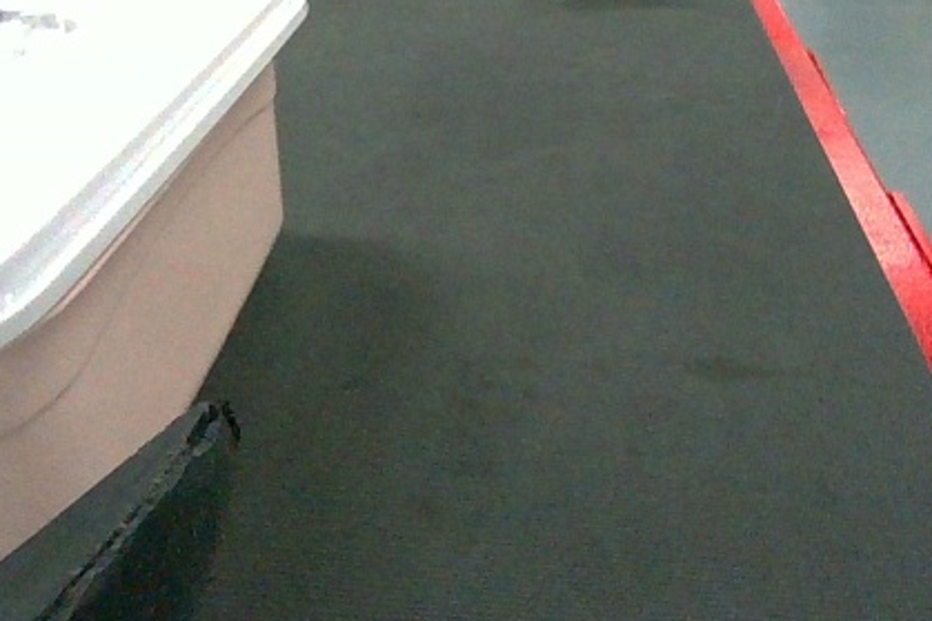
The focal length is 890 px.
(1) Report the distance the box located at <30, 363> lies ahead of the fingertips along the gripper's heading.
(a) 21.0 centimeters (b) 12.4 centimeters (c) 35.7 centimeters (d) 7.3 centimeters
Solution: b
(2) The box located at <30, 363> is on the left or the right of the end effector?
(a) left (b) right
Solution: a
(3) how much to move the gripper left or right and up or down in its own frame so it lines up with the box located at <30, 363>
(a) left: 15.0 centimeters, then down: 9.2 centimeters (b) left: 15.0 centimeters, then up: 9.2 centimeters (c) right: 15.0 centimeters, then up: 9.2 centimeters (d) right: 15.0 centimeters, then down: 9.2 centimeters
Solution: a
